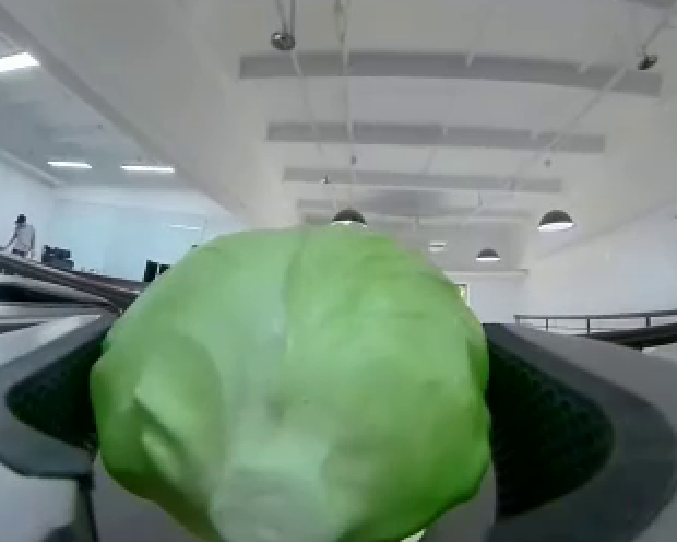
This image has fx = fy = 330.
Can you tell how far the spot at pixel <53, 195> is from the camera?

approx. 5.79 m

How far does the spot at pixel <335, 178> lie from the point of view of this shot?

approx. 6.29 m

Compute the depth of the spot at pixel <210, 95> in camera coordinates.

approx. 3.07 m

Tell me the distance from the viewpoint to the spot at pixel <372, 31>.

approx. 2.78 m

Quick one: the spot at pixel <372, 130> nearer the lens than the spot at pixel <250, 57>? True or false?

false

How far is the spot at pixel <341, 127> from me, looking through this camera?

approx. 4.75 m

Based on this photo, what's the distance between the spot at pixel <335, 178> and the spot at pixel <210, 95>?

approx. 3.48 m

